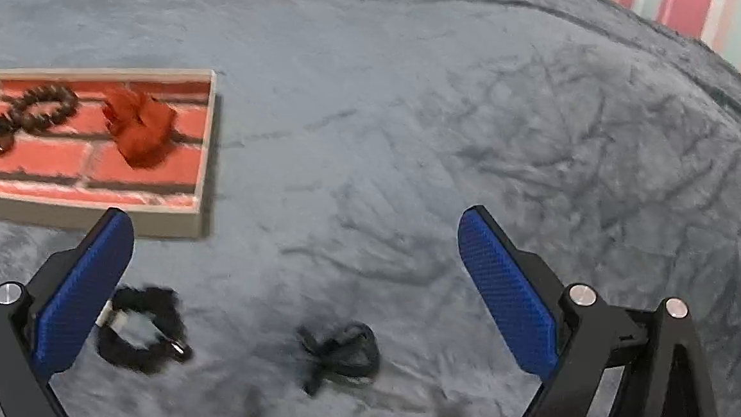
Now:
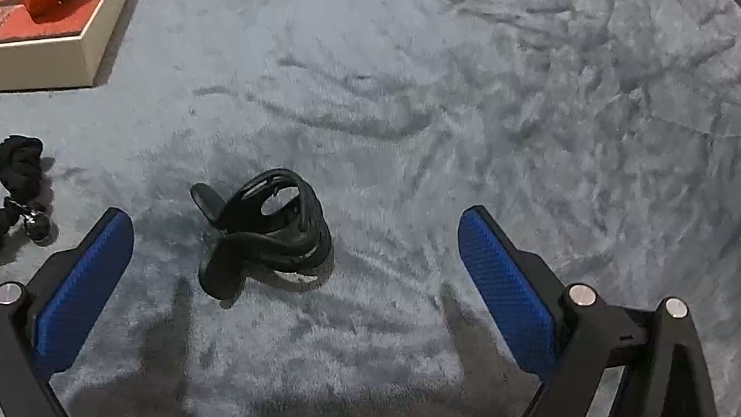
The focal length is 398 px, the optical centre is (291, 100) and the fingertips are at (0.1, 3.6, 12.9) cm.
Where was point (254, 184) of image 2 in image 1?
[340, 333]
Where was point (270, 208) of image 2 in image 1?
[344, 339]
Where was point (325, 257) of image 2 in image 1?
[376, 368]
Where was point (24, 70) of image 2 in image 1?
[143, 225]
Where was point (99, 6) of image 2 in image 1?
[199, 171]
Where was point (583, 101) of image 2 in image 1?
[567, 242]
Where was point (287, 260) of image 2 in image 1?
[352, 371]
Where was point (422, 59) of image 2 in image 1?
[446, 218]
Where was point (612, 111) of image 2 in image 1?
[590, 247]
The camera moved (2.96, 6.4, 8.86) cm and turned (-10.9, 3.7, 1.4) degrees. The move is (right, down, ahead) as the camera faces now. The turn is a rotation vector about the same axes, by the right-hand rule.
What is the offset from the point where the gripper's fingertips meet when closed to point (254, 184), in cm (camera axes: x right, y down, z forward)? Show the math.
In image 1: (340, 333)
Lens distortion: too large to triangulate
Depth ≈ 13.9 cm
Right of the camera = (x − centre x) × depth / focal length = (254 − 291) × 13.9 / 398 = -1.3 cm
Down from the camera = (y − centre y) × depth / focal length = (184 − 100) × 13.9 / 398 = 2.9 cm
From the fingertips = (right, down, depth) − fingertips = (-1.3, 2.9, 13.9) − (0.1, 3.6, 12.9) = (-1.4, -0.7, 1.0) cm
Would the fingertips close on that exact spot? maybe
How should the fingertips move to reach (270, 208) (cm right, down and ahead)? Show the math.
In image 1: (344, 339)
Lens distortion: too large to triangulate
Depth ≈ 17.1 cm
Right of the camera ≈ -1.0 cm
Down from the camera ≈ 4.8 cm
From the fingertips = (right, down, depth) − fingertips = (-1.0, 4.8, 17.1) − (0.1, 3.6, 12.9) = (-1.1, 1.2, 4.2) cm
Would the fingertips close on that exact spot? no
